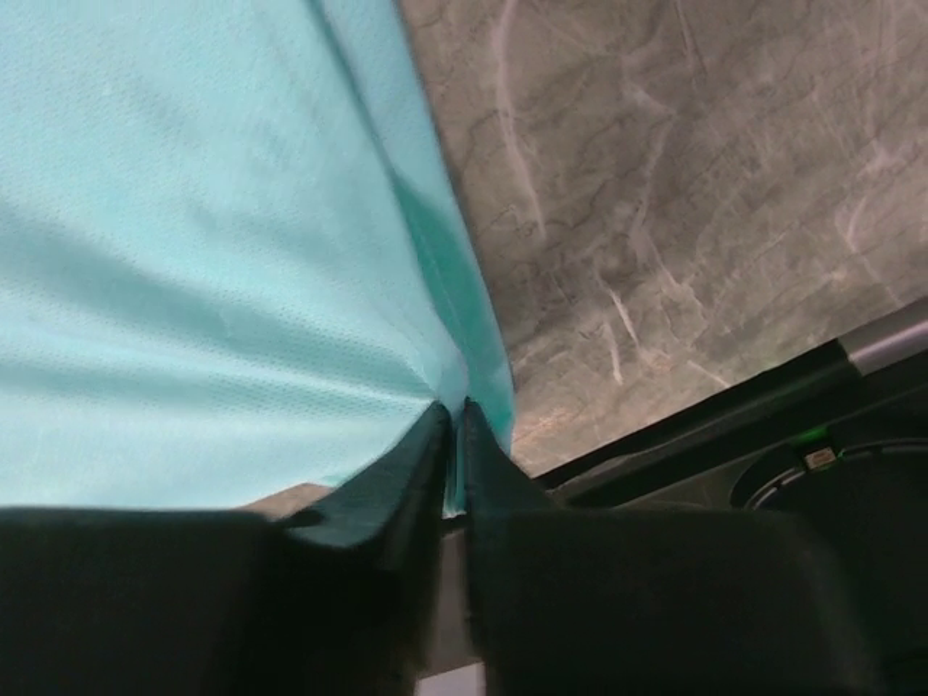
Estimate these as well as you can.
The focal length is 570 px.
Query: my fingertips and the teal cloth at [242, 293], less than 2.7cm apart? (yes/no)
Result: no
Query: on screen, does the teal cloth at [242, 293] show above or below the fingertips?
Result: above
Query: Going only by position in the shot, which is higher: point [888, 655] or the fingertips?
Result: the fingertips
